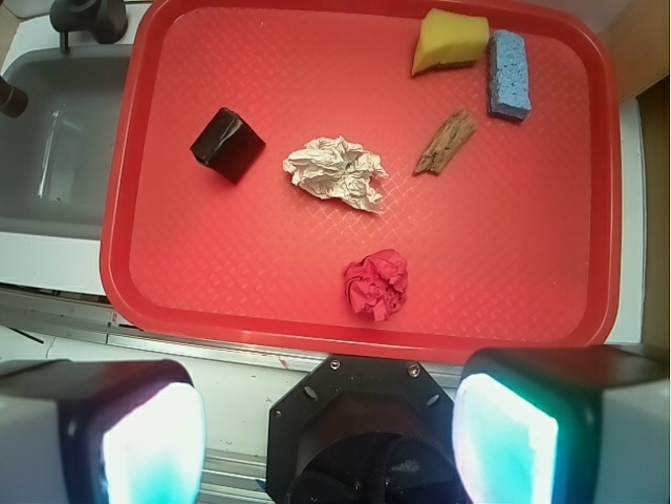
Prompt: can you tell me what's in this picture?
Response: a red tray holds a black block, two crumpled paper pieces, a brown wood-like chunk, a yellow sponge-like piece and a blue sponge-like block, with a grey basin to the left and gripper parts along the bottom.

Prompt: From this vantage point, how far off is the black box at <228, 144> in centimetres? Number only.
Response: 24.5

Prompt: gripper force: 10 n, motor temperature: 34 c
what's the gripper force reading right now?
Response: the gripper force reads 10 n.

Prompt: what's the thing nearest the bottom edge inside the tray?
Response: it's a crumpled ball of red paper.

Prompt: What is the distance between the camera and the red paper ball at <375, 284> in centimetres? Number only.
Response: 26.3

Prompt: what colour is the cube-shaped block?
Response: the cube-shaped block is black.

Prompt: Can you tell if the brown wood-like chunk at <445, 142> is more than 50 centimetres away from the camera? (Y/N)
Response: N.

